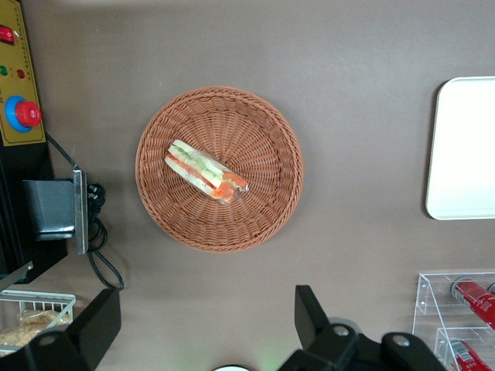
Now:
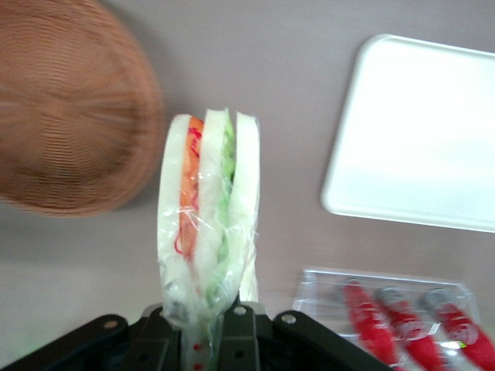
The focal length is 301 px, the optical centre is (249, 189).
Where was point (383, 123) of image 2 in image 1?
[465, 141]
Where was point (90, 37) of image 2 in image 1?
[247, 119]
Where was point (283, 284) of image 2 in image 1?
[402, 290]
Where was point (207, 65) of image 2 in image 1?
[325, 123]
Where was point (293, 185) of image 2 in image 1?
[400, 202]
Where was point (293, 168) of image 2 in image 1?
[398, 188]
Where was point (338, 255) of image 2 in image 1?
[447, 257]
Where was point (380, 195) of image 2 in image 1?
[474, 199]
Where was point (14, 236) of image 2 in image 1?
[183, 276]
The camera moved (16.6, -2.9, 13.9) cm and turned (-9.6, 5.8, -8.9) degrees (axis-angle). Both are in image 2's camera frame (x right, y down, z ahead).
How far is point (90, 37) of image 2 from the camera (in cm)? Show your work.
Match in image 1: (247, 119)
Lens distortion: small
With the camera's turn undone = (247, 119) rotated by (9.6, -5.8, 8.9) degrees = (231, 61)
Parallax in x = 231 - 90 = 141 px
Pixels from centre = 231 - 249 = -18 px
Depth = (focal length * move right - pixels from centre * move ahead) / parallax = (301 * 16.6 - (-18) * 13.9) / 141 = (4996.6 - (-250.2)) / 141 = 5246.8 / 141 = 37.2 cm
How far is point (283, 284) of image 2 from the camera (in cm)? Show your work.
Match in image 1: (402, 290)
Lens distortion: small
With the camera's turn undone = (402, 290) rotated by (9.6, -5.8, 8.9) degrees = (348, 252)
Parallax in x = 348 - 283 = 65 px
Pixels from centre = 348 - 249 = 99 px
Depth = (focal length * move right - pixels from centre * move ahead) / parallax = (301 * 16.6 - 99 * 13.9) / 65 = (4996.6 - 1376.1) / 65 = 3620.5 / 65 = 55.7 cm
